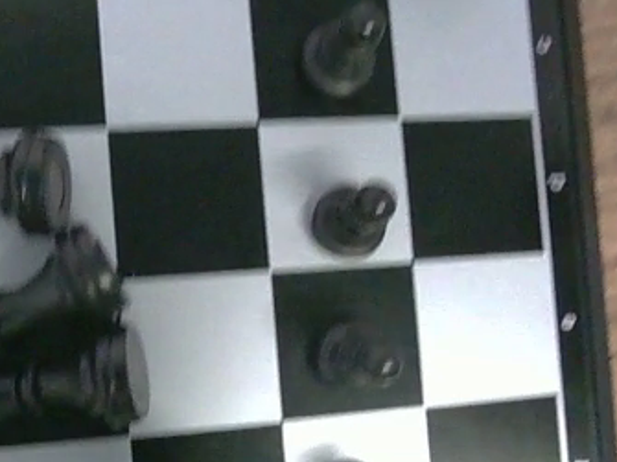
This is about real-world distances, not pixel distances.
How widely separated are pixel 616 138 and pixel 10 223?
0.493ft

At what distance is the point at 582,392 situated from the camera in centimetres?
16.5

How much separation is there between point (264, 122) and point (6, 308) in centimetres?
6.6

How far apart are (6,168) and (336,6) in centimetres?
8.0

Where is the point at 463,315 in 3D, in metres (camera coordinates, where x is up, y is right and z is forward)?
(-0.019, 0.034, 0.161)

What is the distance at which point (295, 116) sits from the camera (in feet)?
0.520

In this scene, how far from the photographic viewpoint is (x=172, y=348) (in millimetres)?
145

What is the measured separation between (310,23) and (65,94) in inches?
2.15

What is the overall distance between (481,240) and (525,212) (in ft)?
0.041

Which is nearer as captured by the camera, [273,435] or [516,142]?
[273,435]

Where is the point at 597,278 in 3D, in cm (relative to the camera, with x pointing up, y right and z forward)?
(-1.1, 6.6, 17.1)

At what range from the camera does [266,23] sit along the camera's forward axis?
0.525 ft

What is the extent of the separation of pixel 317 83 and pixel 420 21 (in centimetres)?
3.0

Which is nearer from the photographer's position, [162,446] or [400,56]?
[162,446]

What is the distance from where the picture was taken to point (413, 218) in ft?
0.530

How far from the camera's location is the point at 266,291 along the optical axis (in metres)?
0.152

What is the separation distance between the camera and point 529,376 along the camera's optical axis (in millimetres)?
163

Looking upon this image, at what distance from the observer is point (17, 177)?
0.127 meters

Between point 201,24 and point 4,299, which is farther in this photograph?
point 201,24

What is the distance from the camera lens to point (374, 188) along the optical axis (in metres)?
0.136

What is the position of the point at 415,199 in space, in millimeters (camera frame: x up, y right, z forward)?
(6, 23, 162)
